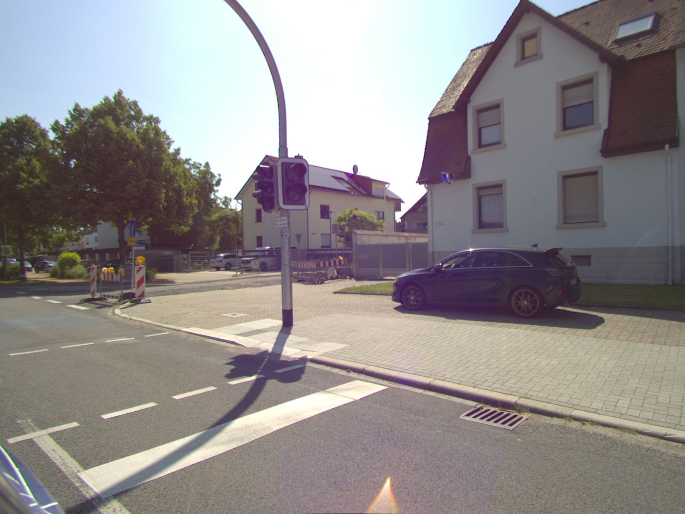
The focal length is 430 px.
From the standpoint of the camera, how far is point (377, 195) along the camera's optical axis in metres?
50.4

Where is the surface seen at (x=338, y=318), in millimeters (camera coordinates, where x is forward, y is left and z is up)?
(9636, 70, -1348)

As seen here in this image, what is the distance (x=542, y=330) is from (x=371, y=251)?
14273 mm

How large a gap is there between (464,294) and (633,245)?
24.6 feet

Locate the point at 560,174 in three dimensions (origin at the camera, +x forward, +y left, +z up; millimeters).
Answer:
(14497, -7534, 2766)

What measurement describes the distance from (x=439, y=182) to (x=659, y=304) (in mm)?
10060

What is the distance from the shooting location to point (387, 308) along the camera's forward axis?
35.9ft

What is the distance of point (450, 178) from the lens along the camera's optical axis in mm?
16249

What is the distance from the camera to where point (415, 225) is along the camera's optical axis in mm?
75720

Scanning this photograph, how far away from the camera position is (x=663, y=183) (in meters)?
12.4

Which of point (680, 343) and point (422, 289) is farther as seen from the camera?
point (422, 289)

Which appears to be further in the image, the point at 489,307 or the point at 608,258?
the point at 608,258

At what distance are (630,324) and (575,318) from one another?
955 millimetres

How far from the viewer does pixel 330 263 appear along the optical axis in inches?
1017

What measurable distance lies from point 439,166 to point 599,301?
9660mm

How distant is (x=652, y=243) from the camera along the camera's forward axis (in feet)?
41.6

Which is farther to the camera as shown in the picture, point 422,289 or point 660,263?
point 660,263

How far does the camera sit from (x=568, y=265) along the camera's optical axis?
822 cm

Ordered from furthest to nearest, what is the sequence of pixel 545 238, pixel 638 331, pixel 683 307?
pixel 545 238 → pixel 683 307 → pixel 638 331

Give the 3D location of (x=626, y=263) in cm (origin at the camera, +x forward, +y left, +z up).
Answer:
(1315, -891, -19)

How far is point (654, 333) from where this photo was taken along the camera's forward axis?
6.73 m

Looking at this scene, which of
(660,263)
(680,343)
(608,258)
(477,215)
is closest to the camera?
(680,343)

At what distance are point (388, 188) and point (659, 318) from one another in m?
44.2
